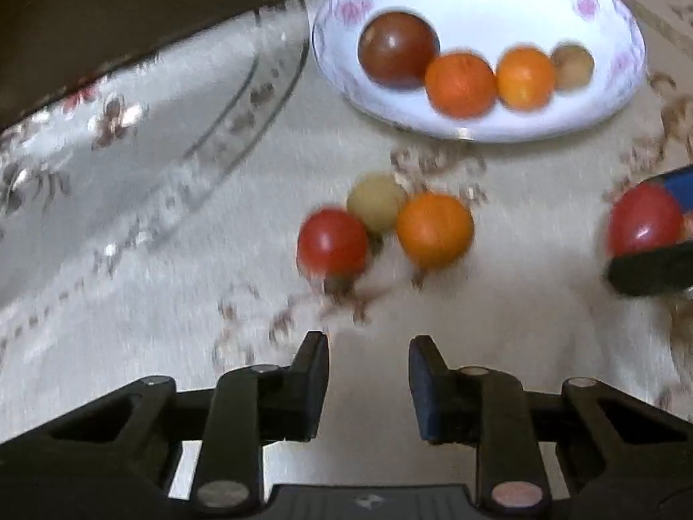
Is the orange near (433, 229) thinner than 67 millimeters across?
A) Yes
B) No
A) Yes
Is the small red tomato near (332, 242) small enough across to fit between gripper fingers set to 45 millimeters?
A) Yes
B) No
A) Yes
